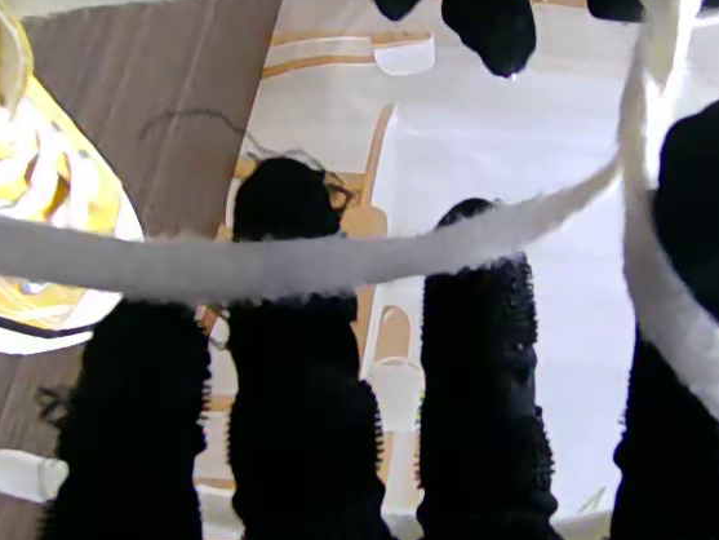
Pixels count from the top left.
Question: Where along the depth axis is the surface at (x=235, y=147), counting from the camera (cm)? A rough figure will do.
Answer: 52

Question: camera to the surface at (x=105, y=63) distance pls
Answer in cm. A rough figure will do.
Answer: 33

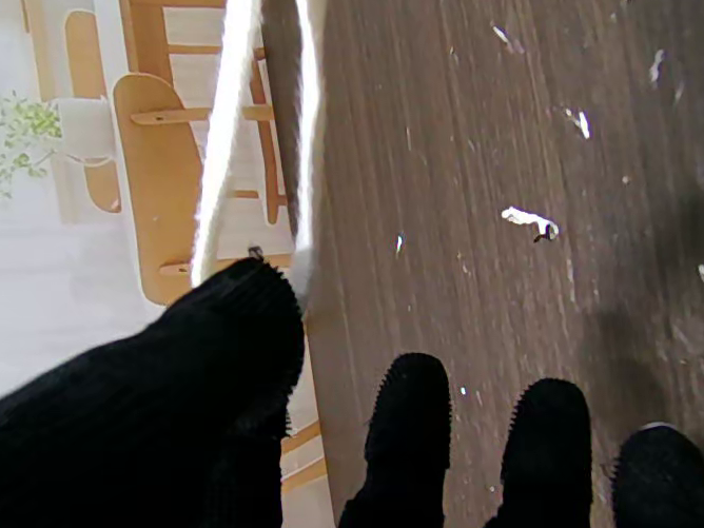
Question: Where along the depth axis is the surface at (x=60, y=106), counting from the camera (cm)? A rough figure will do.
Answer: 40

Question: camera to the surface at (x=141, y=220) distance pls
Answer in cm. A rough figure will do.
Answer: 41

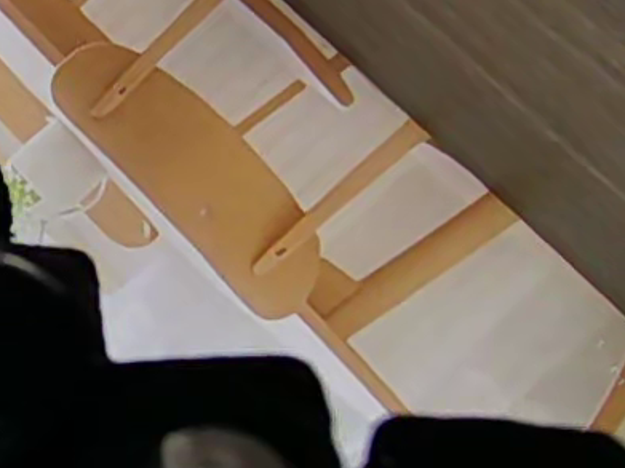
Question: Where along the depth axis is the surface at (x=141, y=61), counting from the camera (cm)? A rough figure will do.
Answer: 42

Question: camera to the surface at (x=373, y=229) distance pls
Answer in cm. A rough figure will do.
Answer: 43

